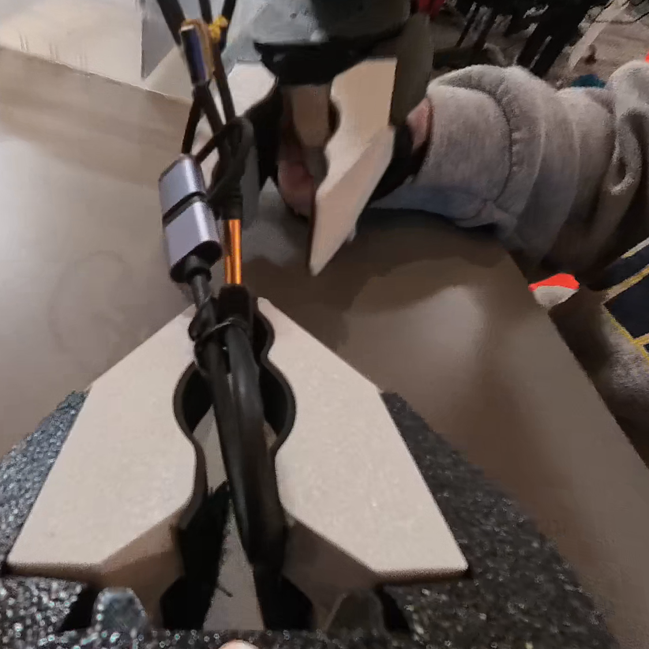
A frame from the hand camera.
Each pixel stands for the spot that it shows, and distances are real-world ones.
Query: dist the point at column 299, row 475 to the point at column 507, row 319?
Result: 252mm.
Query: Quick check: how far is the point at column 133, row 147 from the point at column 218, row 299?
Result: 242mm.
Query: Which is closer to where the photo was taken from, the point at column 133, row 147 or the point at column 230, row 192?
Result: The point at column 230, row 192.
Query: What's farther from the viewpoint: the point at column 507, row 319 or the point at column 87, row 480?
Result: The point at column 507, row 319.
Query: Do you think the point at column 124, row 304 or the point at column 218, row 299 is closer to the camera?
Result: The point at column 218, row 299.
